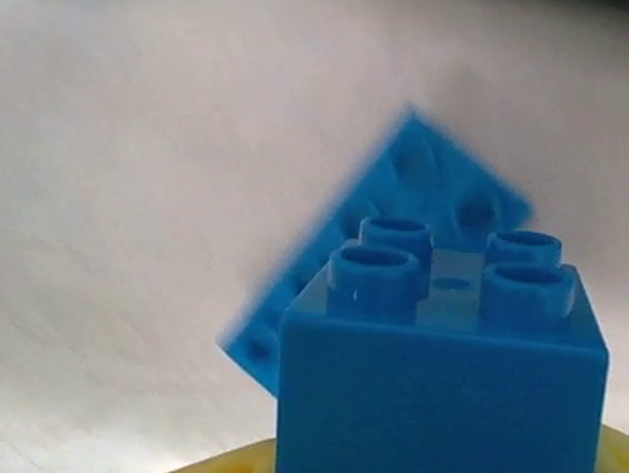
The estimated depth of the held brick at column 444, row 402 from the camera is 69mm.
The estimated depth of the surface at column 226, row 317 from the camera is 173mm.
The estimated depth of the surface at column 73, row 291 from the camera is 185mm.
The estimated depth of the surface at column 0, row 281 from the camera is 191mm.
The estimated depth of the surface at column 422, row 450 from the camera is 71mm.
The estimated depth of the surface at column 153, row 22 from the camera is 173mm.
